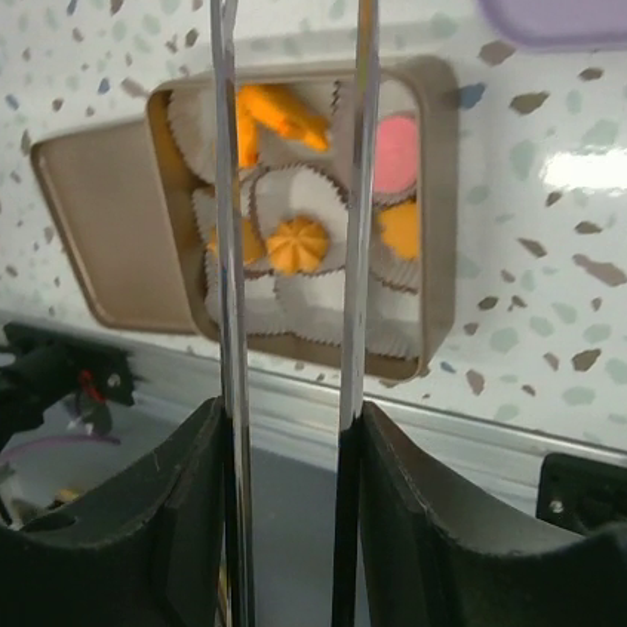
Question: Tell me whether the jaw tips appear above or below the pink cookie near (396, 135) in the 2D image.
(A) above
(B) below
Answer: B

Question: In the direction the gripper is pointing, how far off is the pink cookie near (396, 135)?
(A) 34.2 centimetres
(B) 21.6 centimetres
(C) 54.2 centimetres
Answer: B

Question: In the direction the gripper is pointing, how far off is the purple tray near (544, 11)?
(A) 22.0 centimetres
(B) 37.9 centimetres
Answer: A

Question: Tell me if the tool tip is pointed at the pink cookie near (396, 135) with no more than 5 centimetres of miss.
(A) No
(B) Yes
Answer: A

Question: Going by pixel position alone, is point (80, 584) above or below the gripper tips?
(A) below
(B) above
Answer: A

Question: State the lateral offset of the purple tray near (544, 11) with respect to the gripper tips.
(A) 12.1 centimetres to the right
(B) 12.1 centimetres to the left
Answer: A

